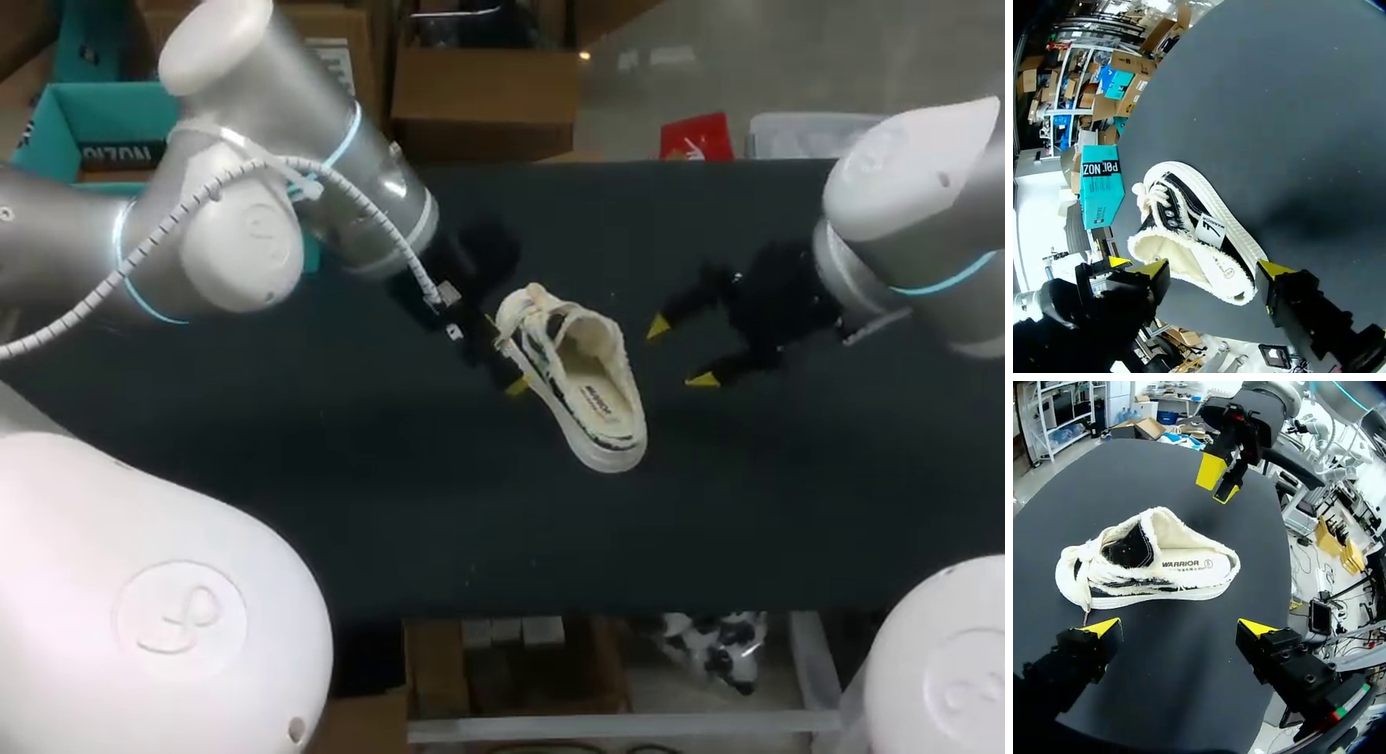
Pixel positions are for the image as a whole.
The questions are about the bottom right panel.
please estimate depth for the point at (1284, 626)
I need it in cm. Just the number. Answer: 25.3
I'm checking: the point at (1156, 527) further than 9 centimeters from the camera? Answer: yes
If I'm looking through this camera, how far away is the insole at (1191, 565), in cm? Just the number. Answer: 22.4
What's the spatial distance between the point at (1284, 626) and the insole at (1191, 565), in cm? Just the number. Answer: 20.0
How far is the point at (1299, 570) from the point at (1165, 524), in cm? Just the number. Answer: 163.5
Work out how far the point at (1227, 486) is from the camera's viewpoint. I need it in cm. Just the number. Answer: 22.0
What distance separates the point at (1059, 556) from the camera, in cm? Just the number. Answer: 20.9
